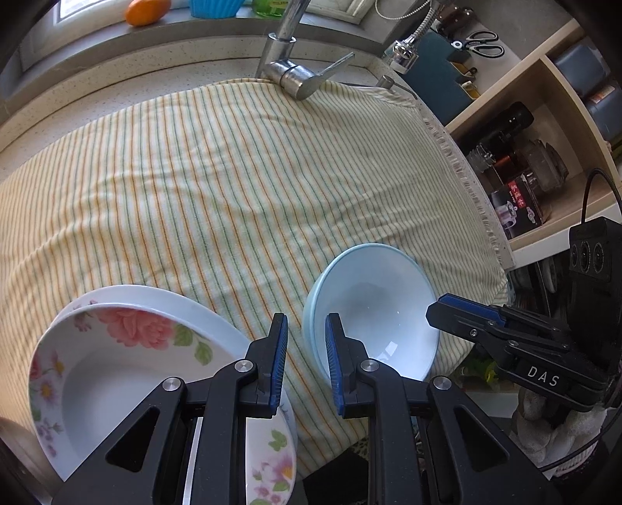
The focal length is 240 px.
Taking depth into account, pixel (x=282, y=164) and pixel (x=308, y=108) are 4 in apart.
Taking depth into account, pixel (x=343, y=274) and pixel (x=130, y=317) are 5 in apart.
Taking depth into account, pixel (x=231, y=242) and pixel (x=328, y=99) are 10 in apart.
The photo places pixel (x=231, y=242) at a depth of 7 in.
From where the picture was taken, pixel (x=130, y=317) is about 4 in away.
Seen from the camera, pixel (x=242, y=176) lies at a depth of 8 in.
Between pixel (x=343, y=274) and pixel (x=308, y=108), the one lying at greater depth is pixel (x=308, y=108).
